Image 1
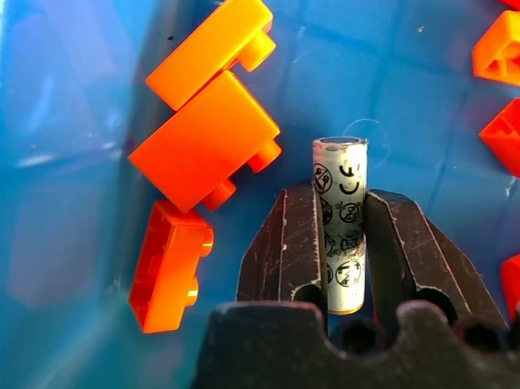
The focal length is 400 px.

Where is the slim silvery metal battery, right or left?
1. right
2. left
1. right

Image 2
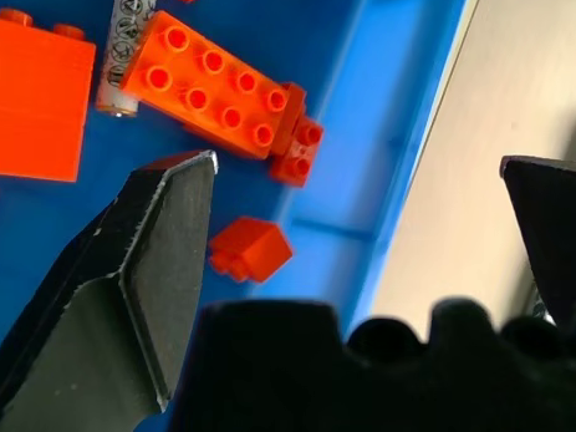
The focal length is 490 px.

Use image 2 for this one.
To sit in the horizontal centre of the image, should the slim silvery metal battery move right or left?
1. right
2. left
1. right

